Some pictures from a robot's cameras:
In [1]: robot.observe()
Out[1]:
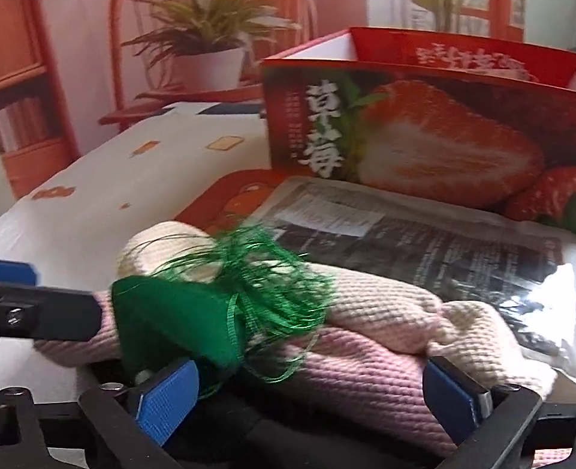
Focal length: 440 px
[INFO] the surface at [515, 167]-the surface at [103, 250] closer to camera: the surface at [515, 167]
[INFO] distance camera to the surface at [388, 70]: 331mm
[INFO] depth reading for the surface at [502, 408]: 79mm
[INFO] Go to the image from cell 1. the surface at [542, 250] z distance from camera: 300mm
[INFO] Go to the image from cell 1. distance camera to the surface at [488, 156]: 326mm
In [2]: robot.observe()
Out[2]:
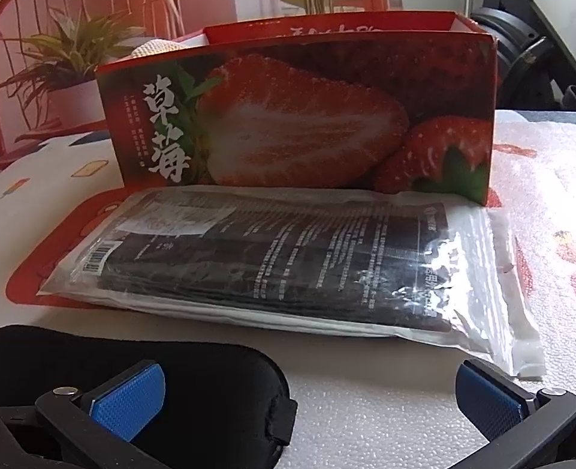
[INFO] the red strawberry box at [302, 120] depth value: 317mm
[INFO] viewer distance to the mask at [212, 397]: 189mm
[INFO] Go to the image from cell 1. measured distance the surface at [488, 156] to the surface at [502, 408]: 290mm
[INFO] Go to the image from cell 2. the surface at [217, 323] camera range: 249mm
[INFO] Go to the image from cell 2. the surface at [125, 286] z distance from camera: 248mm
